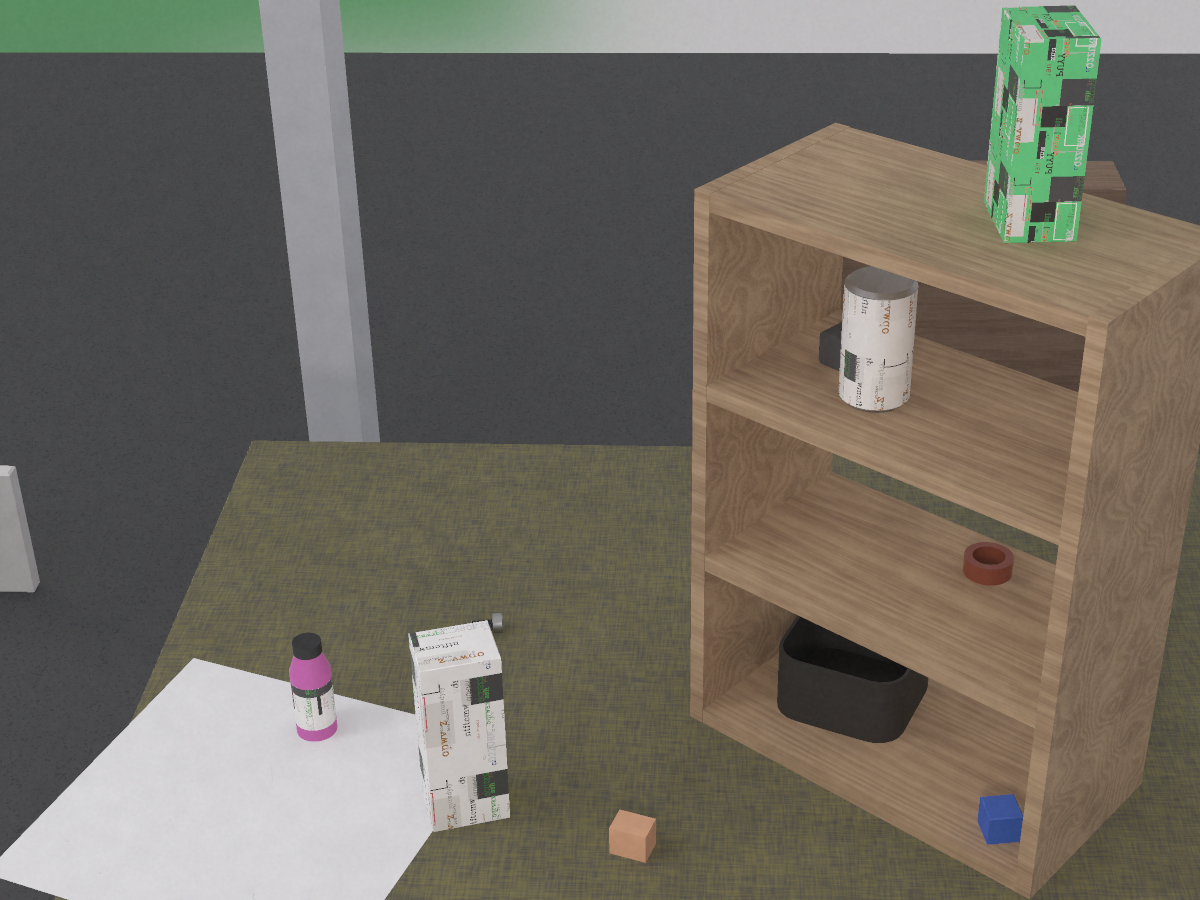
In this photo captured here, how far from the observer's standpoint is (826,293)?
1.86 meters

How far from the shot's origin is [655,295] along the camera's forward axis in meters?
4.52

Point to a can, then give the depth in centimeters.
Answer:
[877, 339], 166.3 centimeters

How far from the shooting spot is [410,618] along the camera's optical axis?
7.010 feet

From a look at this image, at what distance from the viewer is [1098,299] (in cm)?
146.1

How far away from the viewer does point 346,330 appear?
3.40 meters

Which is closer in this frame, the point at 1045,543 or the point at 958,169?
the point at 958,169

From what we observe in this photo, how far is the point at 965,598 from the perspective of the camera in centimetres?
178.6

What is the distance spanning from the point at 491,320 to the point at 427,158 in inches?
41.98

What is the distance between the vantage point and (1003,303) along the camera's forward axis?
4.870 ft

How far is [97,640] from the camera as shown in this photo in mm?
3348

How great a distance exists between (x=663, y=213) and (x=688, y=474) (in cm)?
263.7

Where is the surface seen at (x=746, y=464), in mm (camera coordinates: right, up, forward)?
(147, -15, 1857)

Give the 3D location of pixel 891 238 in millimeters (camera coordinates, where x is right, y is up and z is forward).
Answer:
(247, 179, 1567)

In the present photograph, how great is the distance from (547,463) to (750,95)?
3.51 meters

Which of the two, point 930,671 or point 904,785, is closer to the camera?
point 930,671

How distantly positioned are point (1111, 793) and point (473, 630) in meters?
0.64

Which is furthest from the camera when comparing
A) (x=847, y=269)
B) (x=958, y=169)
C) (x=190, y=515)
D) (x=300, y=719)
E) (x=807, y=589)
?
(x=190, y=515)
